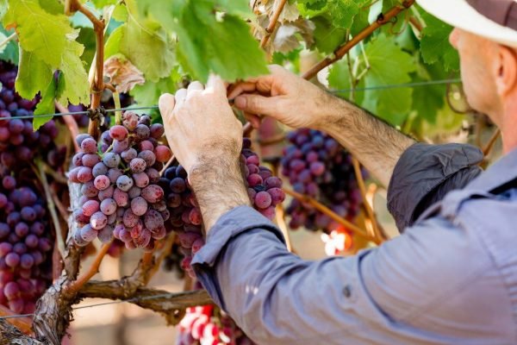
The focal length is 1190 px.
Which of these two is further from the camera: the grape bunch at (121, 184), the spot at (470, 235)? The grape bunch at (121, 184)
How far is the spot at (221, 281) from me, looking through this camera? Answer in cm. 147.2 cm
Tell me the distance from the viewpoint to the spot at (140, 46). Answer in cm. 170.8 cm
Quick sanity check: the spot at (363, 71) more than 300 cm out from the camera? No
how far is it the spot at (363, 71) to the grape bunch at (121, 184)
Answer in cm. 73.3 cm
